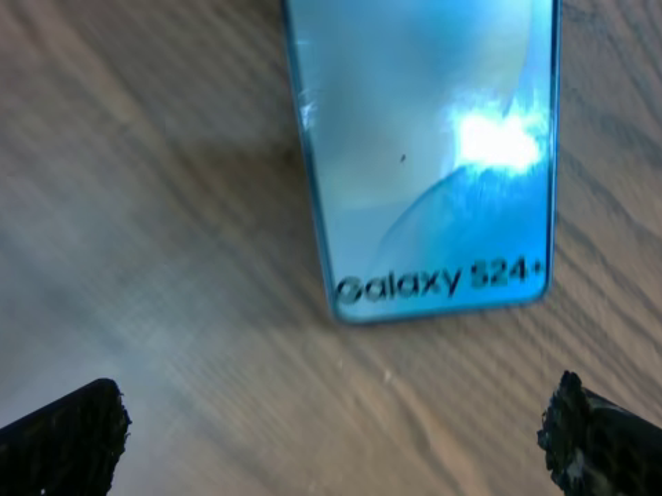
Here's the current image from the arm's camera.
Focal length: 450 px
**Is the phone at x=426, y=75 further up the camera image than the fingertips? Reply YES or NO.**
YES

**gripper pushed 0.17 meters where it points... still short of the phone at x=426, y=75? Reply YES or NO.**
NO

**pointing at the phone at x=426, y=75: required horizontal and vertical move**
Right: 0.025 meters / up: 0.060 meters

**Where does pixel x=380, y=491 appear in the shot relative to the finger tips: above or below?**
Below

